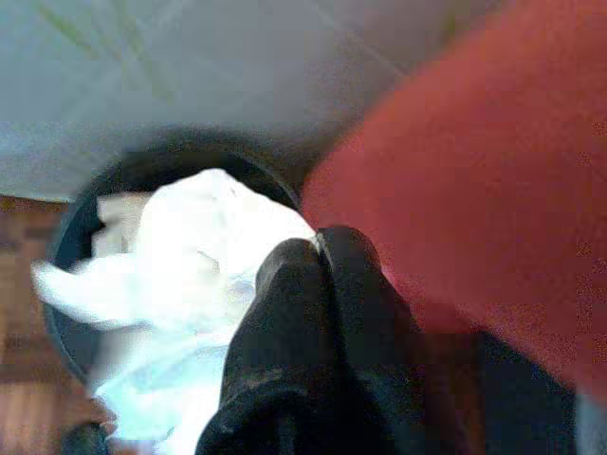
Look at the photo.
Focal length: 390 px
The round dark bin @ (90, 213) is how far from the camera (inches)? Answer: 17.6
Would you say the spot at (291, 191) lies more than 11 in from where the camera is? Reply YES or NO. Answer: YES.
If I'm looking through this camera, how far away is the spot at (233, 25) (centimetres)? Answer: 29.1
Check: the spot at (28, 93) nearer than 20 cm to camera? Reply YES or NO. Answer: NO.
